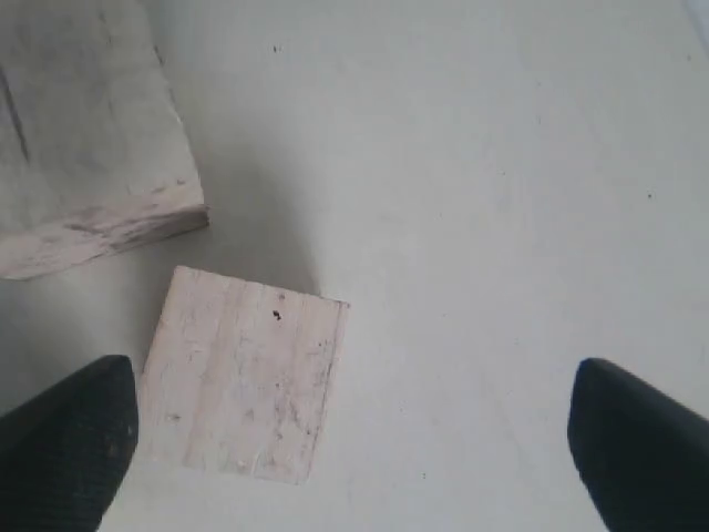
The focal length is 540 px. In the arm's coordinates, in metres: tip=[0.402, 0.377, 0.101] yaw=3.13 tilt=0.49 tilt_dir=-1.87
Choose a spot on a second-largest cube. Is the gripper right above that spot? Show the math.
Second-largest cube: at (244, 387)
Spot straight below the gripper: (323, 366)
Offset right in the picture ≈ -0.023 m
Offset up in the picture ≈ -0.006 m
Picture right, in the arm's axes = (cos(yaw), sin(yaw)) = (cos(3.13), sin(3.13)) = (-1.000, 0.012)
Picture up, in the arm's axes = (-sin(yaw), cos(yaw)) = (-0.012, -1.000)
Move = offset right × picture right + offset up × picture up = -0.023 × (-1.000, 0.012) + (-0.006) × (-0.012, -1.000) = (0.023, 0.006) m
Goal = tip + move = (0.402, 0.377) + (0.023, 0.006) = (0.425, 0.383) m
Distance to move = √(0.023² + 0.006²) = 0.024 m
Lined up (within 0.02 m)? 0.024 ≥ 0.02, so no
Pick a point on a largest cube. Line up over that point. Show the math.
Largest cube: at (83, 133)
Spot straight below the gripper: (323, 366)
Offset right in the picture ≈ -0.072 m
Offset up in the picture ≈ 0.066 m
Picture right, in the arm's axes = (cos(yaw), sin(yaw)) = (cos(3.13), sin(3.13)) = (-1.000, 0.012)
Picture up, in the arm's axes = (-sin(yaw), cos(yaw)) = (-0.012, -1.000)
Move = offset right × picture right + offset up × picture up = -0.072 × (-1.000, 0.012) + 0.066 × (-0.012, -1.000) = (0.071, -0.067) m
Goal = tip + move = (0.402, 0.377) + (0.071, -0.067) = (0.473, 0.310) m
Distance to move = √(0.071² + (-0.067)²) = 0.098 m
Lined up to begin with (within 0.02 m)? 0.098 ≥ 0.02, so no
